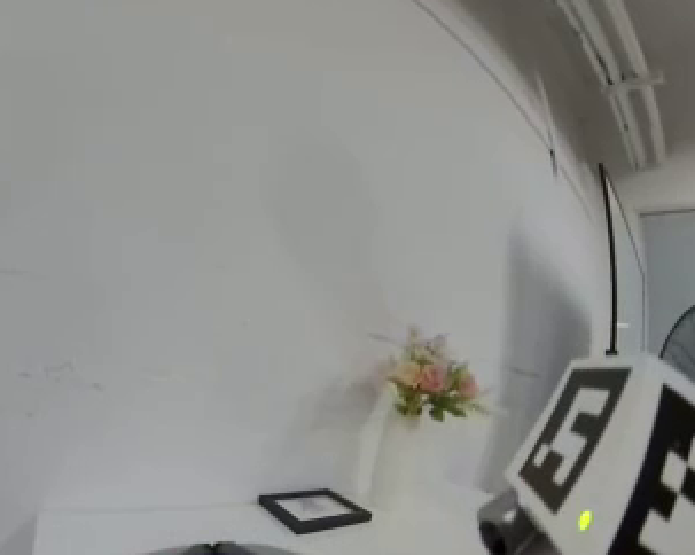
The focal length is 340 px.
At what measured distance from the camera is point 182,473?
0.383 metres

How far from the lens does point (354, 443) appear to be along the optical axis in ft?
2.020

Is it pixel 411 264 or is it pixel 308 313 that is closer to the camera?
pixel 308 313

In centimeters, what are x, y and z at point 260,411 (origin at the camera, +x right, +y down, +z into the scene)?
(-12.2, 20.0, 48.7)

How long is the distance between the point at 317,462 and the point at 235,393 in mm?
212

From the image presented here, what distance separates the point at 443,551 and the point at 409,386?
0.250 m

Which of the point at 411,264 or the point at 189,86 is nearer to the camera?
the point at 189,86

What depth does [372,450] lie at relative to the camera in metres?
0.649

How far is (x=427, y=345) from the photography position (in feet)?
1.914

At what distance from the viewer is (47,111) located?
1.142 ft

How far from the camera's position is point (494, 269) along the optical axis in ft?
3.558

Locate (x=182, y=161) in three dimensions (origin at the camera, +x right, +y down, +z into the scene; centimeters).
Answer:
(-22.0, -17.8, 46.9)

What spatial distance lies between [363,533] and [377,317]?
384 millimetres

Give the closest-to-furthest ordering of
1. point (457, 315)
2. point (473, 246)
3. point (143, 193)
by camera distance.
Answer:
point (143, 193) < point (457, 315) < point (473, 246)

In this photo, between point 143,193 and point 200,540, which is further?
point 143,193

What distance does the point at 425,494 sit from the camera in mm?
677

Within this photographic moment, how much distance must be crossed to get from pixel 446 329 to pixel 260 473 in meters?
0.557

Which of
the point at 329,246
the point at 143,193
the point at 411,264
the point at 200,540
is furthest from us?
the point at 411,264

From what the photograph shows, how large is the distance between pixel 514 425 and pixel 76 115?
54.40 inches

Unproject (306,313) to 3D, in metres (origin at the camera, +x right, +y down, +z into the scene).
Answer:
(-0.065, 0.056, 0.574)

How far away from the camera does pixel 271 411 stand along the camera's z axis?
502 millimetres

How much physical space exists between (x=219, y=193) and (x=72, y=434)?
1.309 ft

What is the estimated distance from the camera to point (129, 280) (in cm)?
38.5
